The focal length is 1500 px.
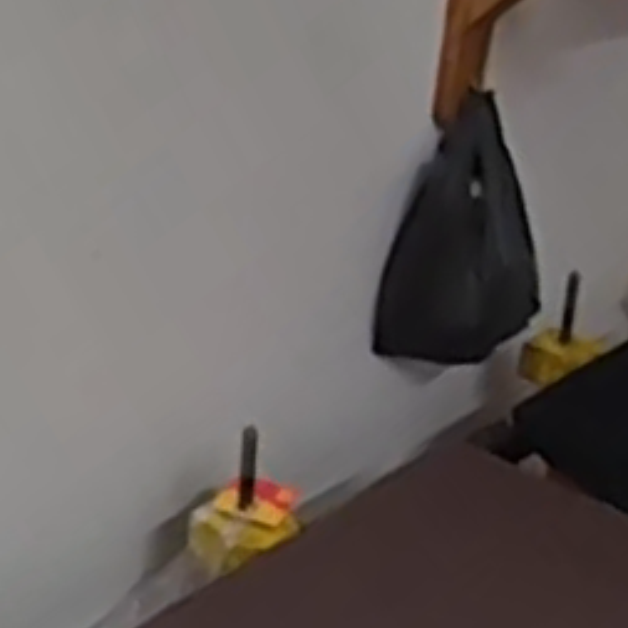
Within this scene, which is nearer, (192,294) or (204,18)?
(204,18)

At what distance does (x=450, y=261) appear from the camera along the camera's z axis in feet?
4.435

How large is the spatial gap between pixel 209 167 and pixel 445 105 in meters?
0.226

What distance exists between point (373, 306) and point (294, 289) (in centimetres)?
9.2

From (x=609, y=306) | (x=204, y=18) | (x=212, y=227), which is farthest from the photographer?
(x=609, y=306)

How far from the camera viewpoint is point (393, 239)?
1364 millimetres

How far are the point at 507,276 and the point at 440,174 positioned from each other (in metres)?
0.114

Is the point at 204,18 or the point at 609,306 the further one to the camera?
the point at 609,306

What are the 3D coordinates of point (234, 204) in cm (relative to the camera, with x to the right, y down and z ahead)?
(-6.6, -9.1, 126.2)

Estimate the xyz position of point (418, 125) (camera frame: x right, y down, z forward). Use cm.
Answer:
(9.1, -16.5, 132.2)

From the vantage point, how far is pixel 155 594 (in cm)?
119.3

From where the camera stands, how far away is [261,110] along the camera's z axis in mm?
1224

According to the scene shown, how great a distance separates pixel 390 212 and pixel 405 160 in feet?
0.160

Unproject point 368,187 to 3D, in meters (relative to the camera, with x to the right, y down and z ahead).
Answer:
(0.047, -0.110, 1.307)

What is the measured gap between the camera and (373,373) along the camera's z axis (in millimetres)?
1439

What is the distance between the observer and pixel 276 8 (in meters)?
1.146

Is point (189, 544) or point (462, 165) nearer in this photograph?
point (189, 544)

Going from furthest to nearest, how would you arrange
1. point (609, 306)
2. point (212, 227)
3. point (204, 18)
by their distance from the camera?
point (609, 306)
point (212, 227)
point (204, 18)

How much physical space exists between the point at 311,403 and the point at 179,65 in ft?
1.229

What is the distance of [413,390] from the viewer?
1481mm

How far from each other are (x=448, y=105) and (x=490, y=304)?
188 millimetres

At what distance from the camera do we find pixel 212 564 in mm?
1144

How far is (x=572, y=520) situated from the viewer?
46.78 inches
